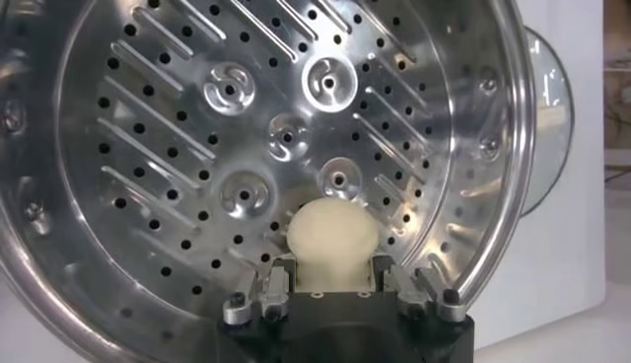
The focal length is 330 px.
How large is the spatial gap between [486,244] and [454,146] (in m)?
0.094

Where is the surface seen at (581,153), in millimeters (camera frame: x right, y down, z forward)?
(423, -52, 523)

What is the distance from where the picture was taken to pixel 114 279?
0.682ft

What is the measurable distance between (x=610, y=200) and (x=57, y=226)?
1535mm

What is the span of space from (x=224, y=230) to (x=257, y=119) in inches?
3.22

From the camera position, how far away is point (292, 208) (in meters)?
0.244

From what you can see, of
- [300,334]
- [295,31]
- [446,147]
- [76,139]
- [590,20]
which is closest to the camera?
[300,334]

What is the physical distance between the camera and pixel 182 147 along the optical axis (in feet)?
0.717

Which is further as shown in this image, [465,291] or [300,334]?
[465,291]

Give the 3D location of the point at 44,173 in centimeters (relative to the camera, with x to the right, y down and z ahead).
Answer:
(-15.2, -0.7, 18.0)

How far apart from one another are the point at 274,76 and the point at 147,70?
0.082 meters

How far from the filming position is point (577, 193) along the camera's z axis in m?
0.527

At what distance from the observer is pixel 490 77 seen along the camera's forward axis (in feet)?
0.759

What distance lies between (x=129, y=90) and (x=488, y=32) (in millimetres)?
237

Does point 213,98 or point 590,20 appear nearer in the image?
point 213,98

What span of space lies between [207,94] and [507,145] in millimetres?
207

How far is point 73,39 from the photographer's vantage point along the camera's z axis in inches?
7.46

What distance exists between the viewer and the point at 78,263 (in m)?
0.187

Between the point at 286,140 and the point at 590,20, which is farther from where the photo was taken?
the point at 590,20

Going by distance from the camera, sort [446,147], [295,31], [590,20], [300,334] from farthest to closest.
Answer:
[590,20], [446,147], [295,31], [300,334]

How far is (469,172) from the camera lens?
0.257 m

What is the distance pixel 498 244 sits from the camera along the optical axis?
21.4 centimetres

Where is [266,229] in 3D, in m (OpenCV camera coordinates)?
(-0.039, 0.032, 0.241)
